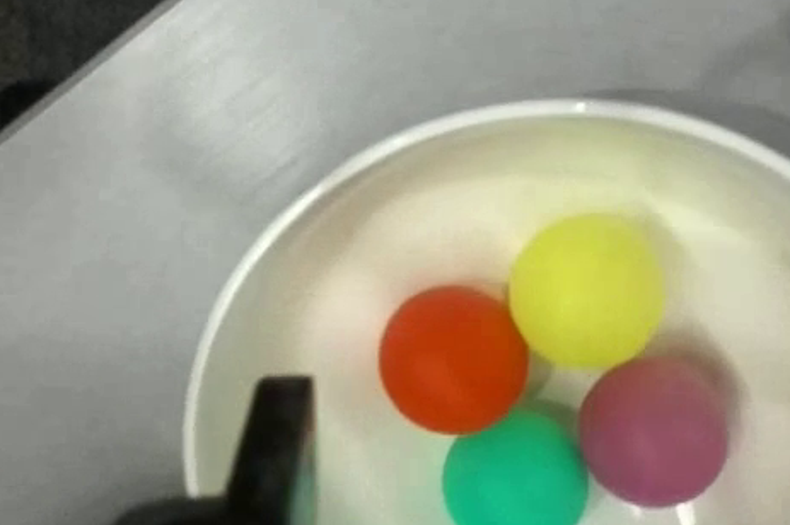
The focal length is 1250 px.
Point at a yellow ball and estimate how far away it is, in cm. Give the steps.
Position in the image: (584, 290)
Edge pixels: (509, 291), (664, 291)
Span in the image = 664 − 509 = 155 px
Real span ≈ 3.8 cm
Depth = focal length × real span / span in the image = 1250 × 3.8 / 155 = 30.6 cm
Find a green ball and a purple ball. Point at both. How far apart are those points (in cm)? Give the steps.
Green ball: pixel (516, 478), depth ≈ 32.6 cm
Purple ball: pixel (652, 409), depth ≈ 32.1 cm
Offset across the image ≈ 3.9 cm
Depth offset = 32.6 − 32.1 = 0.5 cm
Total distance = √(offset across the image² + depth offset²) = √(3.9² + 0.5²) = 3.9 cm
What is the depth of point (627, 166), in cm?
31.1
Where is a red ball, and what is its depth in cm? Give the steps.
Position in the image: (456, 350)
Edge pixels: (379, 360), (528, 360)
Span in the image = 528 − 379 = 149 px
Real span ≈ 3.8 cm
Depth = focal length × real span / span in the image = 1250 × 3.8 / 149 = 31.9 cm
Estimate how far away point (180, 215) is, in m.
0.356
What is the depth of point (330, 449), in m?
0.346
